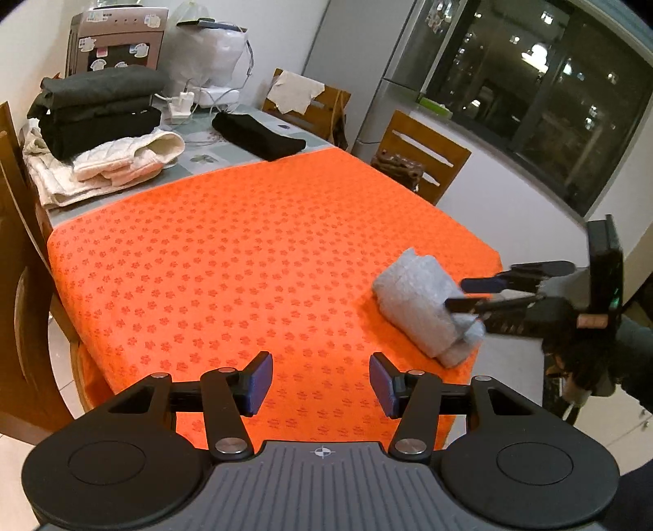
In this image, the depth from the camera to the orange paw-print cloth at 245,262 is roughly 39.9 centimeters.
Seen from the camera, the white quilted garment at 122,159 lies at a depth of 38.1 centimeters.
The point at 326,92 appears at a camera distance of 121.7 centimeters.
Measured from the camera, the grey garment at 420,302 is 36.0 centimeters away.
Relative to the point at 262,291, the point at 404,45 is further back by 73.0 centimeters.
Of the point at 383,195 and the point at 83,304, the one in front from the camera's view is the point at 83,304.
